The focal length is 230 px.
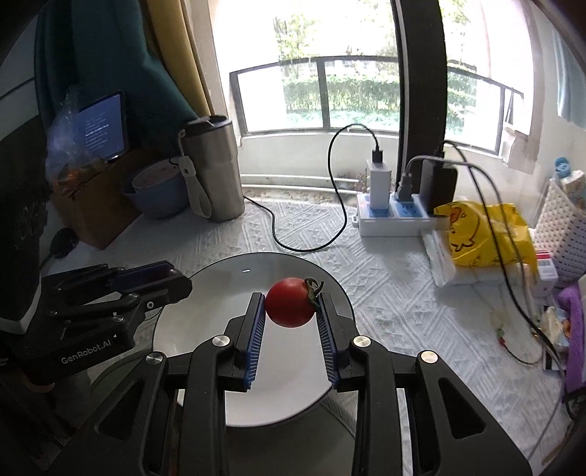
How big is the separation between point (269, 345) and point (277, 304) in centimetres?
9.0

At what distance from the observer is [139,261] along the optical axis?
0.30 metres

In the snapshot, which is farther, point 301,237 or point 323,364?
point 301,237

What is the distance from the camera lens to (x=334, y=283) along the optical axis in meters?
0.20

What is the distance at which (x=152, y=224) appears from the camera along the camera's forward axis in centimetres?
37.7

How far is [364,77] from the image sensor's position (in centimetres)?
129.1

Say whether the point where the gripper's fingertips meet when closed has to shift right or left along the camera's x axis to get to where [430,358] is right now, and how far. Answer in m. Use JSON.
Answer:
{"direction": "right", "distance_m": 0.051}

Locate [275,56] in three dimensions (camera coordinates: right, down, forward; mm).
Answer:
(-111, -1430, 1337)

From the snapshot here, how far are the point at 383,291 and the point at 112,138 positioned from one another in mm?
582

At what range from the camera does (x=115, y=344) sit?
0.260 ft

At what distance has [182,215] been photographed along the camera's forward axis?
0.39 meters

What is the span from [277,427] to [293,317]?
10.1cm

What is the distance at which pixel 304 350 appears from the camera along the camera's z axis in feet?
0.56

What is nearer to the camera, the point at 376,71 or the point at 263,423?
the point at 263,423

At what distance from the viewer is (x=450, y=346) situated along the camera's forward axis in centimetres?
14.7

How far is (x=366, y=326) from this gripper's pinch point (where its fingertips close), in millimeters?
99

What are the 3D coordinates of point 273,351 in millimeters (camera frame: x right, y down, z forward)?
(-15, 96, 175)

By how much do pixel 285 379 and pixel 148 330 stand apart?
0.542 feet

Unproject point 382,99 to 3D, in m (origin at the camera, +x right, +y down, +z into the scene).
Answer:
(0.703, -1.059, 1.366)

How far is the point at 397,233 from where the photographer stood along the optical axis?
0.27 metres

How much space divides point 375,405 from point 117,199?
0.49 meters

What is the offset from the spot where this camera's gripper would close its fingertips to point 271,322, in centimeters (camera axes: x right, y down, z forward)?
(-1.9, 4.1, 6.9)

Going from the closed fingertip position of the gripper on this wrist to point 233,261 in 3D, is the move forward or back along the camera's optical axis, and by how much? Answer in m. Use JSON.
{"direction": "forward", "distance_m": 0.111}

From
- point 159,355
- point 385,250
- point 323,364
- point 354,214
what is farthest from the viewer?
point 354,214

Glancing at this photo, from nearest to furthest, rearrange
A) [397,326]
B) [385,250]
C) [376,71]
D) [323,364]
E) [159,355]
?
[159,355], [323,364], [397,326], [385,250], [376,71]

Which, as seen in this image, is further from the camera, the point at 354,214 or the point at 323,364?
the point at 354,214

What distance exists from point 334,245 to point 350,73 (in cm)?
165.6
